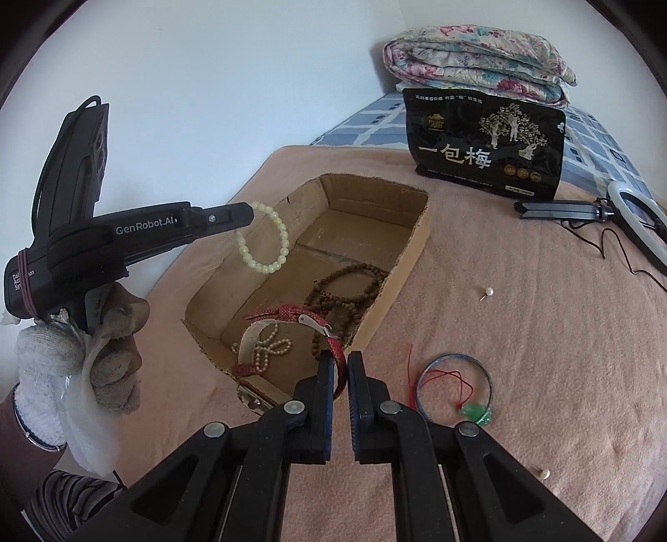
the red watch depth estimate: 12.7cm
lens-to-spot at (235, 118) distance: 43.0cm
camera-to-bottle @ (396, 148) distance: no bottle in view
open cardboard box pixel: (410, 250)
